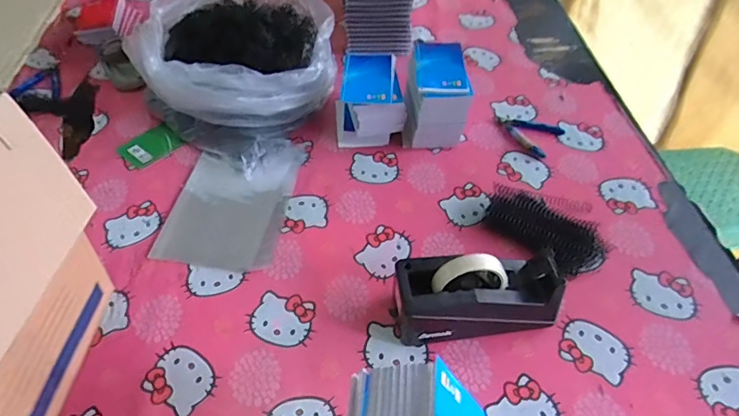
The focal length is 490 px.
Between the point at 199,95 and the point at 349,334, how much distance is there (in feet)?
1.466

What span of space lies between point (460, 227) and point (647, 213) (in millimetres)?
305

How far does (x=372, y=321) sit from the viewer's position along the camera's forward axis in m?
0.648

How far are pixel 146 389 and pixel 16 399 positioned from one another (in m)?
0.164

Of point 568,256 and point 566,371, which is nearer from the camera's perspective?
point 566,371

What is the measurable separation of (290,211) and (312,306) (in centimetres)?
17.4

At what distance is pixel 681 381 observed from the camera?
606 mm

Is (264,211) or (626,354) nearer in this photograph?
(626,354)

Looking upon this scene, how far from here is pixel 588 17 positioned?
2.163 m

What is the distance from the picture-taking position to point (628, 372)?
0.609 meters

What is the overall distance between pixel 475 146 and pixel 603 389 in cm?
43.9

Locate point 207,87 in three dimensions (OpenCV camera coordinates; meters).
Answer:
(-0.256, -0.190, 0.773)

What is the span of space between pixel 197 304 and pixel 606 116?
765mm

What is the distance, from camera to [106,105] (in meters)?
0.939

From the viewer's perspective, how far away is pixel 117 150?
85.9 centimetres

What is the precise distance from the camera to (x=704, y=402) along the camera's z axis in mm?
591

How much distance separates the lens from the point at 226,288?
68.0cm

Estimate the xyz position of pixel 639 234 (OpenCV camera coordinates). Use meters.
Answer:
(0.413, 0.040, 0.748)

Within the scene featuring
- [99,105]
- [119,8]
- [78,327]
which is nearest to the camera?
[78,327]

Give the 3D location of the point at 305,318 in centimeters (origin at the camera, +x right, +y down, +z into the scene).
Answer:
(-8.5, 14.7, 64.9)

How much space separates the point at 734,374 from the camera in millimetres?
612

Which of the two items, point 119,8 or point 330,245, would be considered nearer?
point 330,245

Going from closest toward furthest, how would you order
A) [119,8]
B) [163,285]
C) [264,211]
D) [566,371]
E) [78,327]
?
[78,327] < [566,371] < [163,285] < [264,211] < [119,8]
